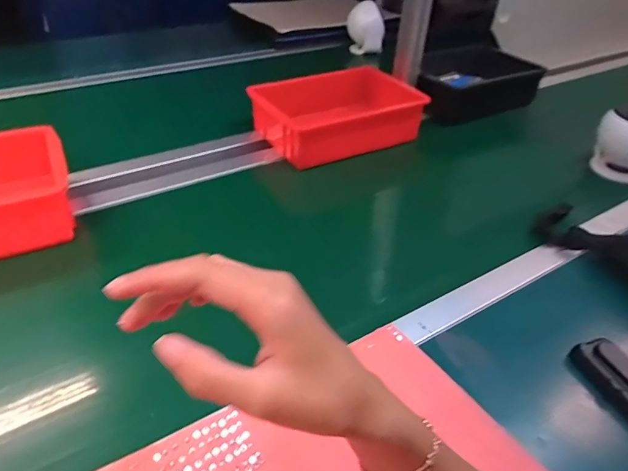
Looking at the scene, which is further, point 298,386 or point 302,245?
point 302,245

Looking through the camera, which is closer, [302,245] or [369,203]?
[369,203]

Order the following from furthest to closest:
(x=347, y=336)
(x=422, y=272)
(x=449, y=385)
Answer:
(x=347, y=336)
(x=422, y=272)
(x=449, y=385)

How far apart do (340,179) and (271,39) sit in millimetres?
560

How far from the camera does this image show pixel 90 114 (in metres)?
1.668

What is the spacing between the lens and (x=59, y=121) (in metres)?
1.695

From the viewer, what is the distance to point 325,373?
0.694 feet

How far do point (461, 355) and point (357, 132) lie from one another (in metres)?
0.441

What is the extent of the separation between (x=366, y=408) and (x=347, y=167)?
83.8cm

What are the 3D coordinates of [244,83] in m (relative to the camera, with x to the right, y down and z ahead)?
(-0.225, -0.491, 1.486)

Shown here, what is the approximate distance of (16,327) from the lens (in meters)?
0.576

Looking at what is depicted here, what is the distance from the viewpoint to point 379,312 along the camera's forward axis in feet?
4.553

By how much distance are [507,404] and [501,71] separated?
701 millimetres

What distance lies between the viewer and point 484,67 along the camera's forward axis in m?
0.946

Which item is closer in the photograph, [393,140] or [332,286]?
[393,140]

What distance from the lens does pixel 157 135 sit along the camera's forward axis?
5.575 ft

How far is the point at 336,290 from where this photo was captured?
134.2 centimetres

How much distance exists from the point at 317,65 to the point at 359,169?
493 millimetres

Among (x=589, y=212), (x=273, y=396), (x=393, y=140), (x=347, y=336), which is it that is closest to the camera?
(x=273, y=396)

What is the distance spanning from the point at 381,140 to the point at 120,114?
118.2cm

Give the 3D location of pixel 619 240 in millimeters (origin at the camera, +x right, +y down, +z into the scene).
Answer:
(379, 6, 571)

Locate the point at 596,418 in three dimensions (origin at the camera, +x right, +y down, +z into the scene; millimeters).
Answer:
(281, 182, 458)

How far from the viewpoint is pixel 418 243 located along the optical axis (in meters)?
1.222
